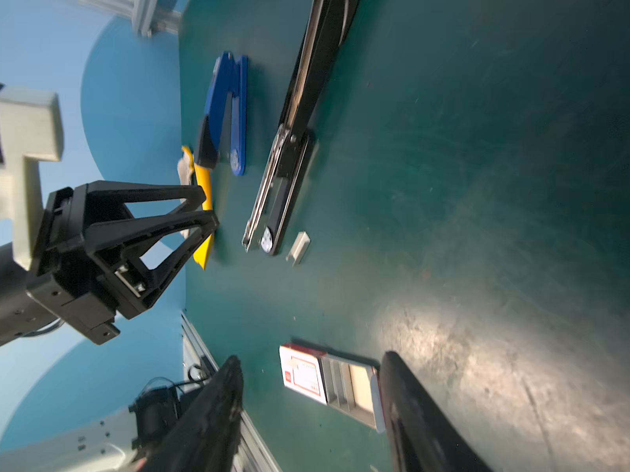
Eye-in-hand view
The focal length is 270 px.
From the camera, how far is the spot at (x=73, y=431)?
I'd estimate 37.0cm.
Depth reading at the spot at (x=261, y=53)?
31.6cm.
From this vantage point, how far off is the spot at (x=137, y=294)?
That's 18.1cm.
Find the distance between the spot at (x=360, y=114) and the camera.
About 20.5cm from the camera.
